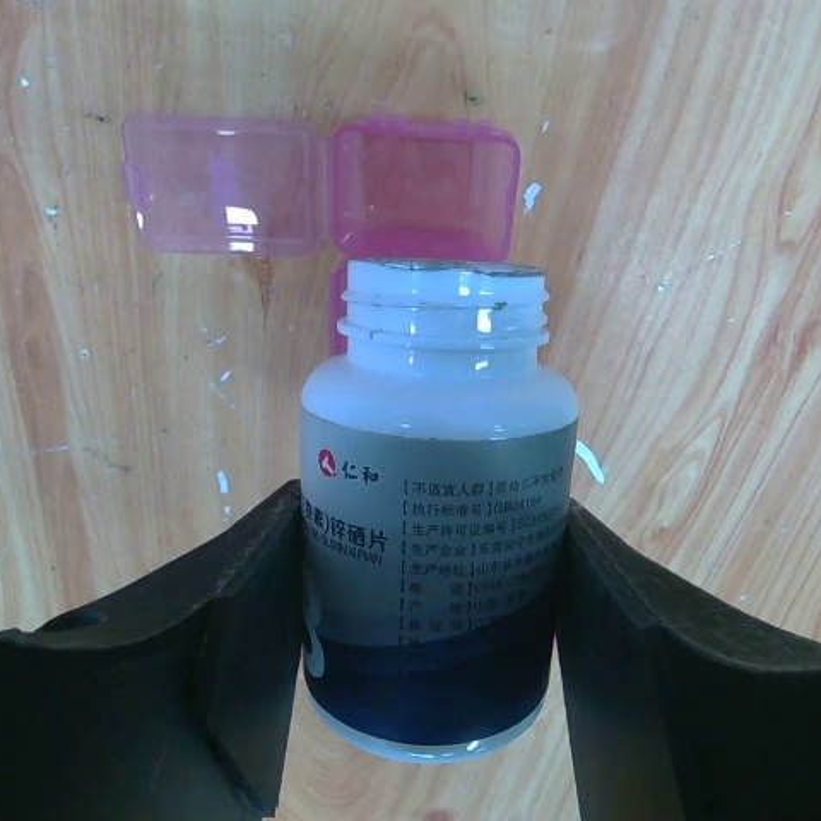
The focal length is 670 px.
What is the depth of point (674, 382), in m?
0.181
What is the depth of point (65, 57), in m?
0.149
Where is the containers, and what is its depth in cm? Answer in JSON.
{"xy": [423, 187], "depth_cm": 15.6}
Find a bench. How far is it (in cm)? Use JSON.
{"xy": [768, 257], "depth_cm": 16.2}
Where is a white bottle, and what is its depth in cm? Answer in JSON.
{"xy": [438, 462], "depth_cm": 10.2}
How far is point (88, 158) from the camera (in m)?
0.160
